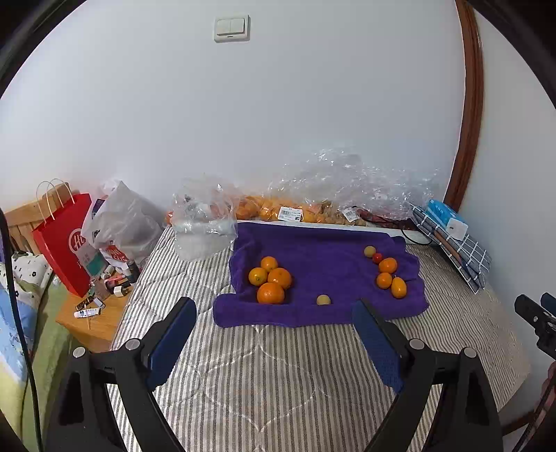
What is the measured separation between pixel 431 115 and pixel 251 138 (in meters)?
0.584

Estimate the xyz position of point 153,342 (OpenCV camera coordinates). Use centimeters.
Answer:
(-4.8, 4.1, 6.8)

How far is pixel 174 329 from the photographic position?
82mm

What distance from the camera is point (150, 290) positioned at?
0.350 meters

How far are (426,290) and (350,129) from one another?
453mm

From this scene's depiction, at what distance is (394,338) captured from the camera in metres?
0.071

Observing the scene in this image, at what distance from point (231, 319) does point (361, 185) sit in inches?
18.95

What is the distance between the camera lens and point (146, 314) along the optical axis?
0.306 meters

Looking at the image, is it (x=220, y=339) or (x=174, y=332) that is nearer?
(x=174, y=332)

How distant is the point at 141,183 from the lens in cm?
56.2

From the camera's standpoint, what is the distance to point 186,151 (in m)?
0.522

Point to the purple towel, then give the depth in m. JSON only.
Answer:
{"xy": [323, 250], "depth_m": 0.455}

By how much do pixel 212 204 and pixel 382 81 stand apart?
0.569m

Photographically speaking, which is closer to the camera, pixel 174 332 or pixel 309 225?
pixel 174 332

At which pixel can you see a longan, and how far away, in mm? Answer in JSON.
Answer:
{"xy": [323, 299], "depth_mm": 331}

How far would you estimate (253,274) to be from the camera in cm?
35.9

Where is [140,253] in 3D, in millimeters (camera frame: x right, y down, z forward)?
(-382, 36, 522)

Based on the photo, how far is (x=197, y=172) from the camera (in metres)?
0.562

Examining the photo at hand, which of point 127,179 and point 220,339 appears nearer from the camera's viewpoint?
point 220,339
